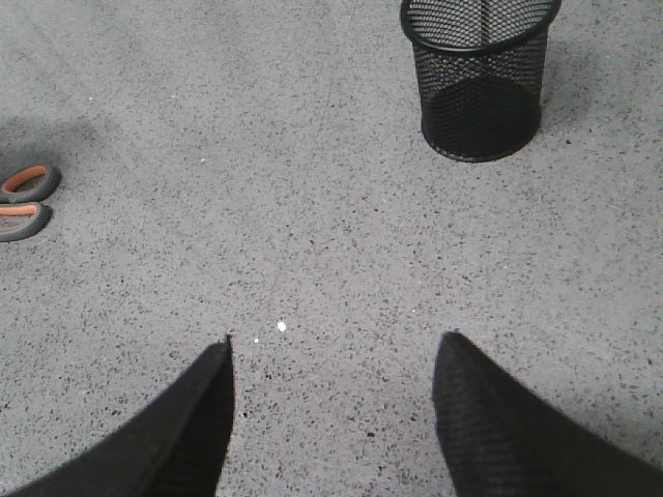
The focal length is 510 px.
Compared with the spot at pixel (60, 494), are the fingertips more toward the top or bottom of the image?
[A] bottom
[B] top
B
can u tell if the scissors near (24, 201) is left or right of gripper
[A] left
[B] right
A
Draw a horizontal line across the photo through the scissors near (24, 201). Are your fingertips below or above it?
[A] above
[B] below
B
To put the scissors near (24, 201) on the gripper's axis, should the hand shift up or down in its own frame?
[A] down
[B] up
A
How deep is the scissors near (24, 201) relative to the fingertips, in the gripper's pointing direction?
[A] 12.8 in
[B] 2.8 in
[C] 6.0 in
A
